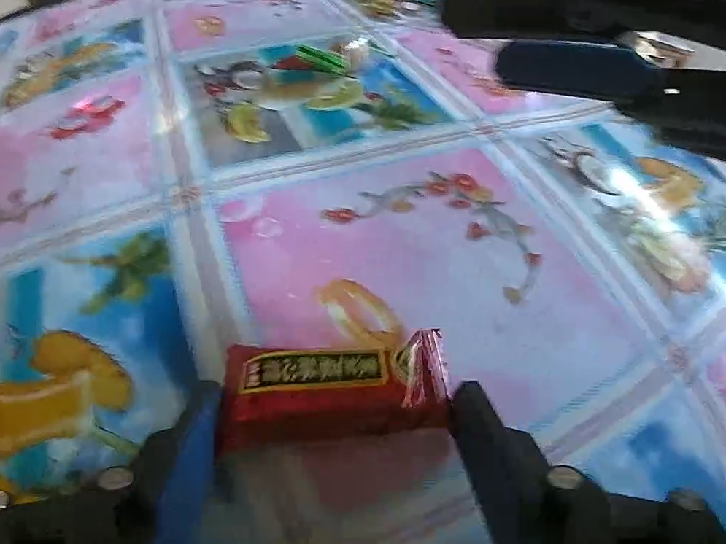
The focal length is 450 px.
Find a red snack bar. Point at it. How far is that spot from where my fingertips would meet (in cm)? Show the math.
Where the fingertips would meet: at (339, 387), depth: about 13.1 cm
Red snack bar: at (279, 393), depth: about 10.9 cm
Forward = object depth - fingertip depth = 10.9 - 13.1 = -2.2 cm
Right of the fingertips: about -1.5 cm
Down from the fingertips: about -0.4 cm
Straight-line distance = sqrt(forward^2 + right^2 + down^2) = sqrt((-2.2)^2 + (-1.5)^2 + (-0.4)^2) = 2.7 cm
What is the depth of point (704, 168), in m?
0.206
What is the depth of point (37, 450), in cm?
11.1
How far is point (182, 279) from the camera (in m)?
0.154
